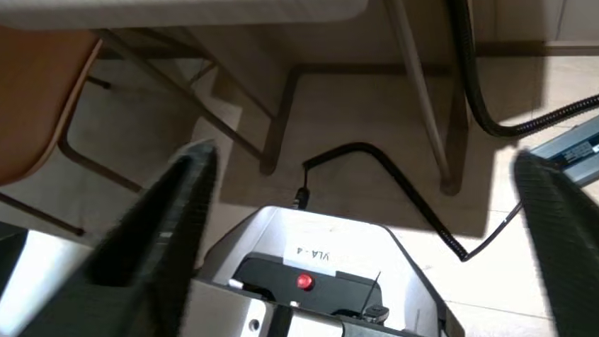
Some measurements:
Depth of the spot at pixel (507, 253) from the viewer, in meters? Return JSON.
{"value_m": 0.922}
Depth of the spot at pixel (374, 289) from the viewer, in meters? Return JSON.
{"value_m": 0.751}
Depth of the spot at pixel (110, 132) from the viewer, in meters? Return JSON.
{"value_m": 1.513}
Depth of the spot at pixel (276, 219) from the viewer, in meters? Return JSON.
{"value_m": 0.856}
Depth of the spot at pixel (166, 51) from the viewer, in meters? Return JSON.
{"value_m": 1.484}
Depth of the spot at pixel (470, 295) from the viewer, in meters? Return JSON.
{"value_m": 0.925}
